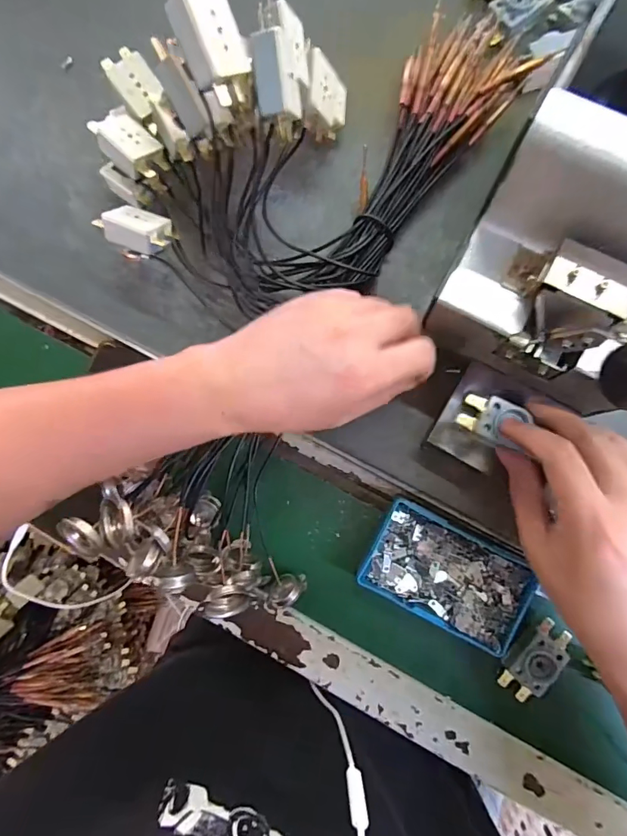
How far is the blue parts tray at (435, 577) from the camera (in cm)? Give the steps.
Edges: (375, 538), (524, 616)
Real size ~ 12.5 cm
Apparent size = sqrt((524 - 375)**2 + (616 - 538)**2) = 168 px
Focal length ~ 450 px
Depth = focal length * real size / apparent size = 450 * 12.5 / 168 = 33.5 cm
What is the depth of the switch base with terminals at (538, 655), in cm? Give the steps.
Edges: (566, 630), (515, 699)
Real size ~ 6.2 cm
Apparent size = sqrt((566 - 515)**2 + (699 - 630)**2) = 86 px
Depth = focal length * real size / apparent size = 450 * 6.2 / 86 = 32.4 cm
